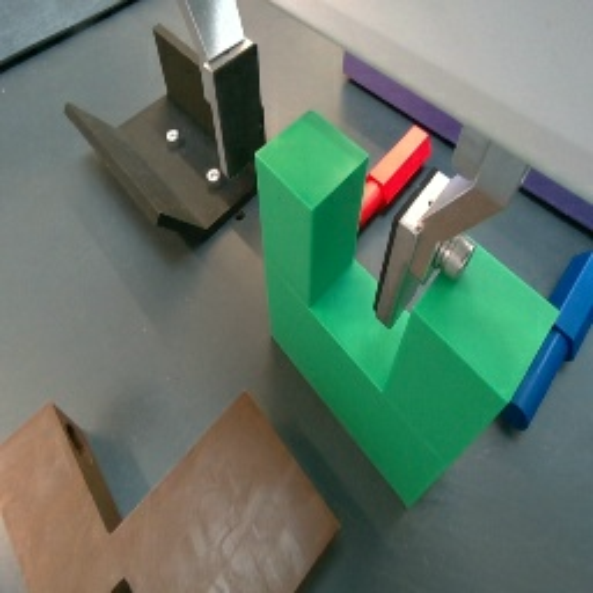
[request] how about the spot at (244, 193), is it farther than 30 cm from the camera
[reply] nope
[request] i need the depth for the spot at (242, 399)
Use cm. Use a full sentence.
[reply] Looking through the camera, the spot at (242, 399) is about 16.5 cm away.
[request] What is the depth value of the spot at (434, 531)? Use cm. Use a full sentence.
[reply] In this image, the depth of the spot at (434, 531) is roughly 16.7 cm.
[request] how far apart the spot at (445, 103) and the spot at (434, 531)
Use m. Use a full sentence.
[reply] The Euclidean distance from the spot at (445, 103) to the spot at (434, 531) measures 0.152 m.
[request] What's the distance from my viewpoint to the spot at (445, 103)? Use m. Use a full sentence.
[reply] The spot at (445, 103) appears at a camera distance of 0.069 m.
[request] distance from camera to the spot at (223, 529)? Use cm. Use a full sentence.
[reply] The depth of the spot at (223, 529) is 14.2 cm.
